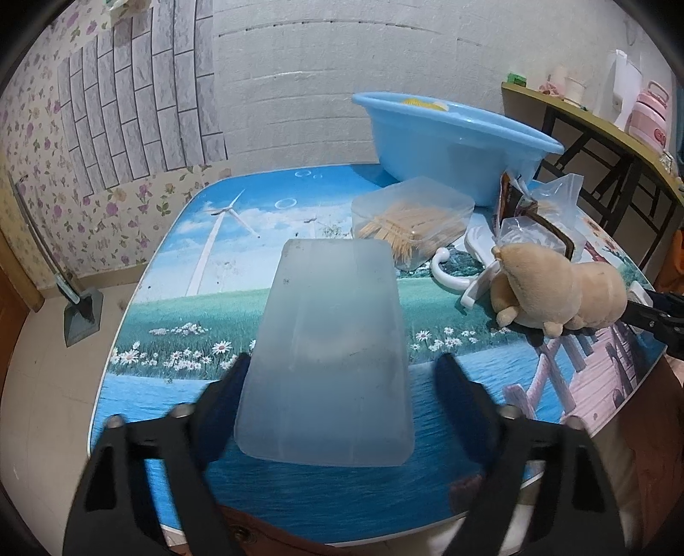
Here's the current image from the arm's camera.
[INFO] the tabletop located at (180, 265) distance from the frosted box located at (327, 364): 15.5 cm
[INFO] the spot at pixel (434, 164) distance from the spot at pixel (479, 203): 6.2 cm
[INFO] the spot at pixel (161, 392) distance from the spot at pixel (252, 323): 6.6 cm
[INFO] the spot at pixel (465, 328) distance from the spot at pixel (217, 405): 12.8 cm
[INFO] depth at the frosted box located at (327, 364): 9.3 cm
